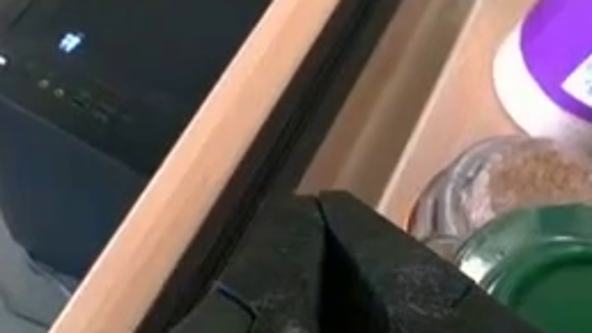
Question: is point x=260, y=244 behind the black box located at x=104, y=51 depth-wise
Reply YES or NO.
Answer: NO

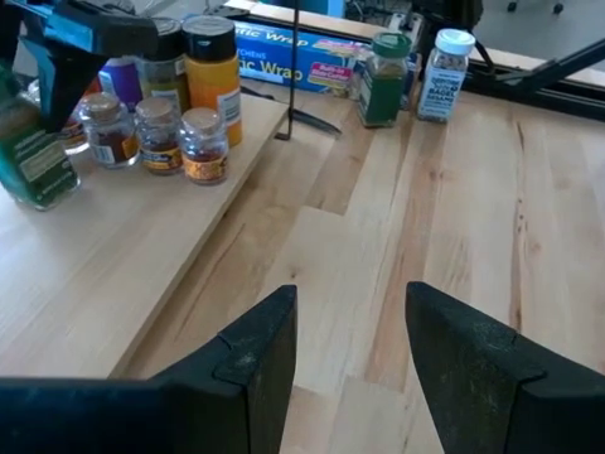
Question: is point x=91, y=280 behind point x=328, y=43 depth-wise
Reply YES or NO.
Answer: NO

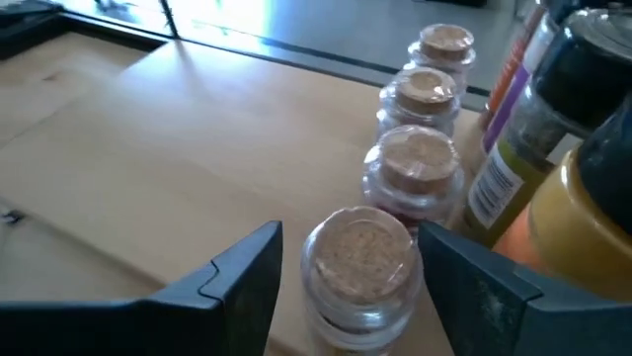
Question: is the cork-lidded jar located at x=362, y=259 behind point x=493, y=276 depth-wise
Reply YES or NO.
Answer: YES

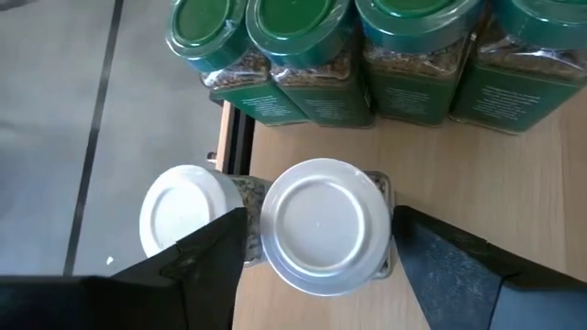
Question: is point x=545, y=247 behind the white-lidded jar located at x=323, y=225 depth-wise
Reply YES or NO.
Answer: YES

